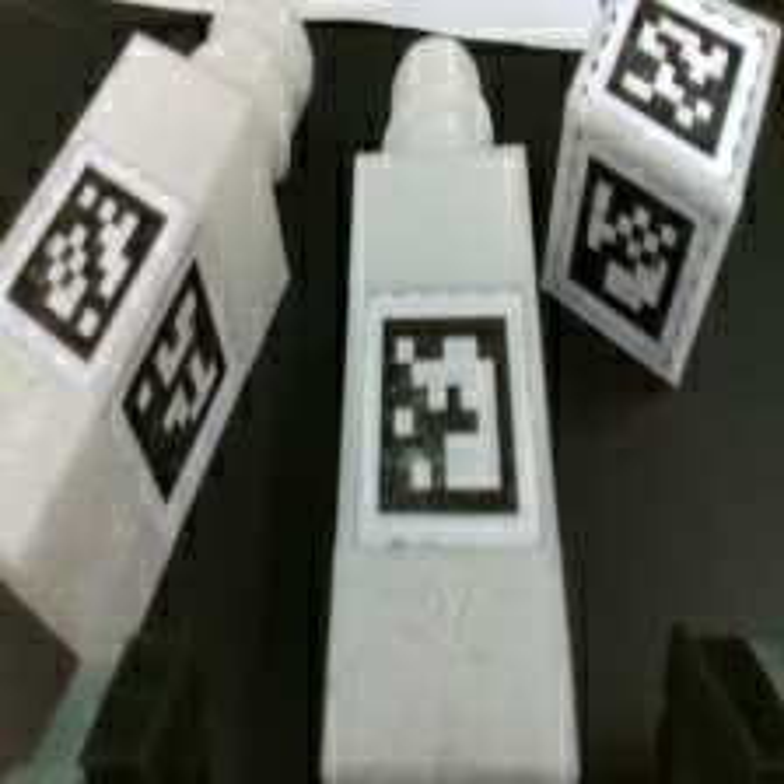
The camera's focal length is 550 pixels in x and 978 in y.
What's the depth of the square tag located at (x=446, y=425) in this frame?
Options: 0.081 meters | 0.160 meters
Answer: 0.081 meters
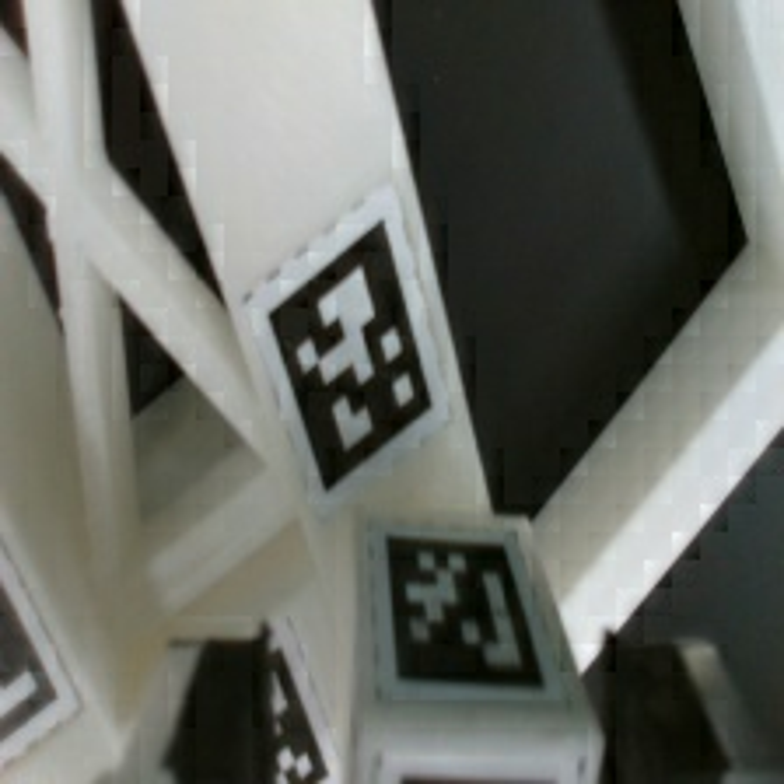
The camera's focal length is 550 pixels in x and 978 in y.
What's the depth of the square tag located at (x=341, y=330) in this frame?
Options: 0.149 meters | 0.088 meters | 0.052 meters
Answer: 0.088 meters
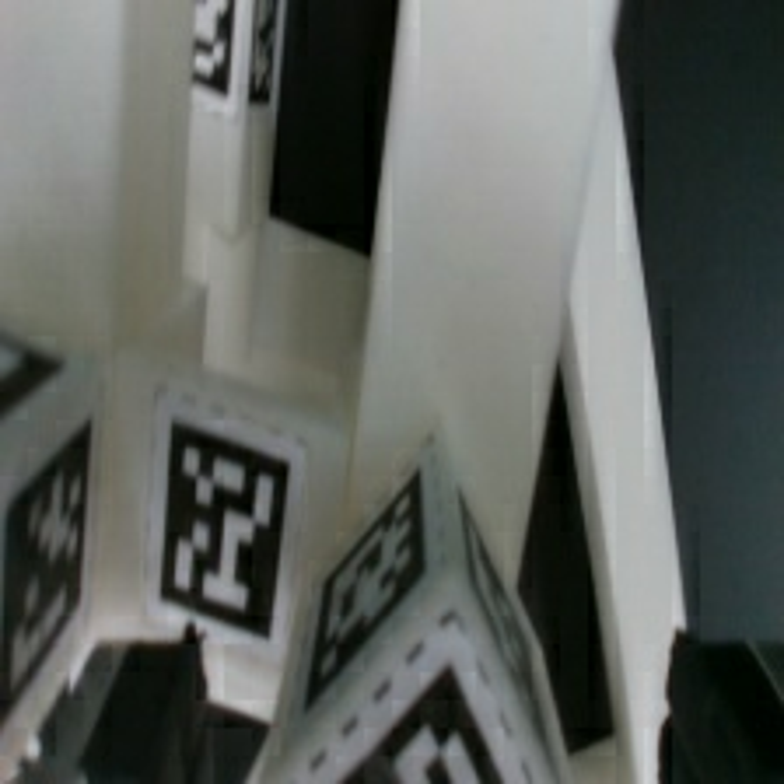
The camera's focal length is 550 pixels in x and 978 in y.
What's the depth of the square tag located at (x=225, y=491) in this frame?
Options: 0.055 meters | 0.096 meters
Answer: 0.096 meters
